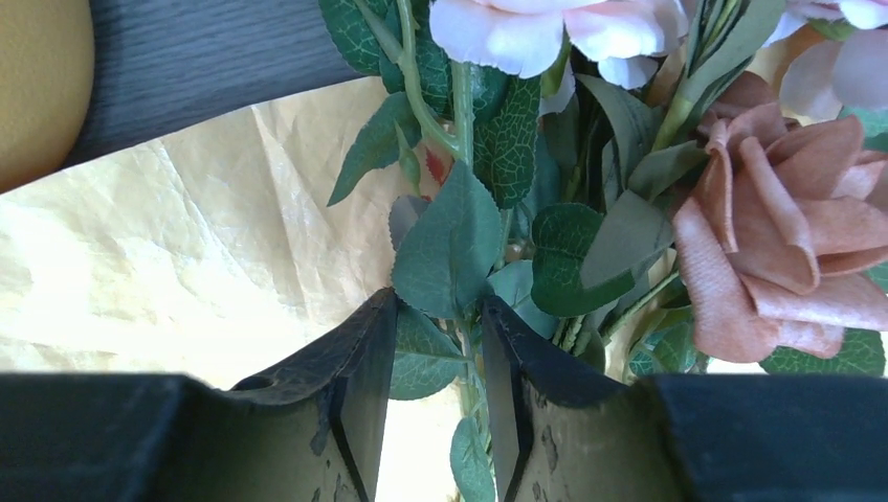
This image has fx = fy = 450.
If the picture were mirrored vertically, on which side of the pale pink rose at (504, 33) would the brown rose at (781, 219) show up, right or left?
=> right
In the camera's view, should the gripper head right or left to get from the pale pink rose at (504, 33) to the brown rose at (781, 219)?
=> right
